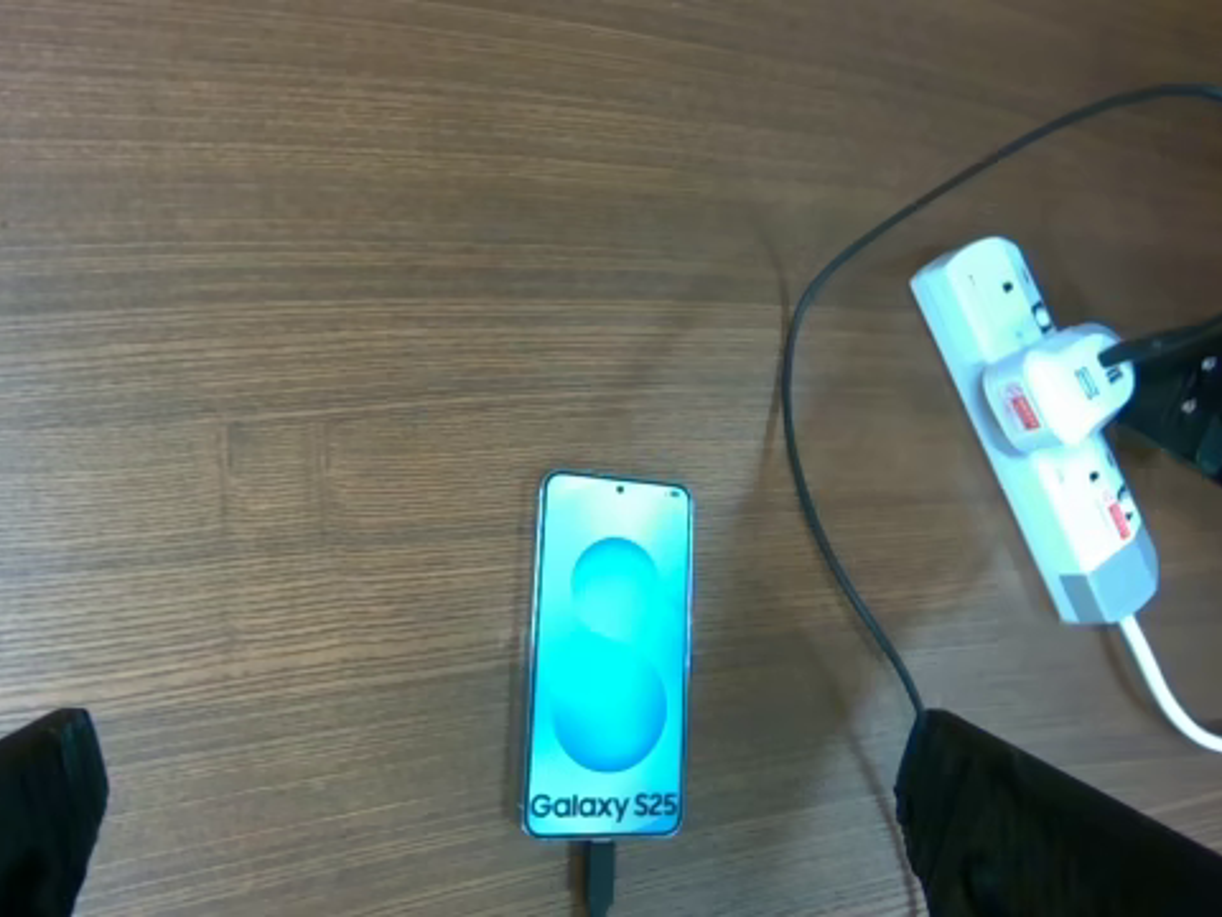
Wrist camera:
What's the distance to the phone from the camera position? Measure in cm. Tell me briefly.

Roughly 33.7 centimeters from the viewpoint.

Measure longest side of the phone. Measure in cm. Tell me briefly.

close to 14.4 centimeters

